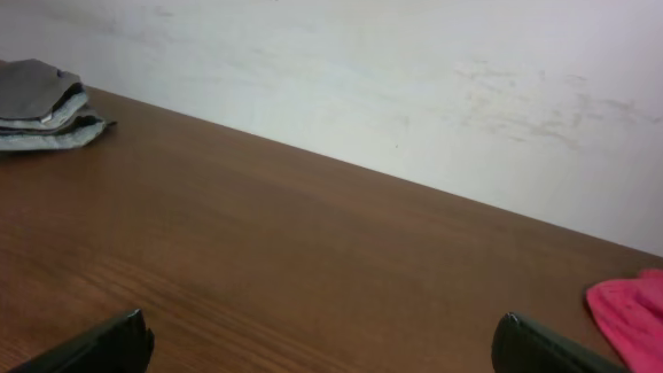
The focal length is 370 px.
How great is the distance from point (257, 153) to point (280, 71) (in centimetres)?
14.2

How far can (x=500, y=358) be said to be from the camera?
0.304ft

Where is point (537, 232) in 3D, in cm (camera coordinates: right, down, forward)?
(30.4, 6.8, 55.4)

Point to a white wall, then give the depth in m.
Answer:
(416, 80), 0.566 m

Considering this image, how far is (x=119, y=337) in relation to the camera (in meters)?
0.080

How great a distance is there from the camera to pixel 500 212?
1.921ft

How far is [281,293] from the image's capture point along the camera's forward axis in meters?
0.346

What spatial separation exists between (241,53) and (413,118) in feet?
1.014

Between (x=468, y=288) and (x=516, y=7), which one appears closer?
(x=468, y=288)

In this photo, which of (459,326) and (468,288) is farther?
(468,288)

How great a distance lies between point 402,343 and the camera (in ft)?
1.053

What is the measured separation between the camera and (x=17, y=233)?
347mm

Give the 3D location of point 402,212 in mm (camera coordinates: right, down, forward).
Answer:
(99, 37, 526)

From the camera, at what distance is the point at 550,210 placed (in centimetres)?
58.3

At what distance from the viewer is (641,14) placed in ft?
1.501

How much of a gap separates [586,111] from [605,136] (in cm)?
4.3

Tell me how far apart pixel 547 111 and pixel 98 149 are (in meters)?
0.641

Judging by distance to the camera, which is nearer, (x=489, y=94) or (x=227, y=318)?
(x=227, y=318)
